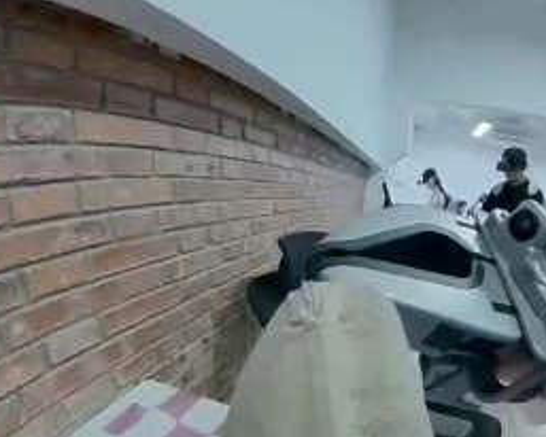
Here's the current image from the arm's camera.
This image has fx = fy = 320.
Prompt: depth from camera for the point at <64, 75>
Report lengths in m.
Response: 0.485m

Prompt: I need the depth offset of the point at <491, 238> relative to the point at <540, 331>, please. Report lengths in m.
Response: 0.046m

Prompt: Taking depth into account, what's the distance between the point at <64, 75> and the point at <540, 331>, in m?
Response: 0.651m

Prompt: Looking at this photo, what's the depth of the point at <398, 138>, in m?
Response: 2.782m

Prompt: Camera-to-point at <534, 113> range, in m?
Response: 2.275m

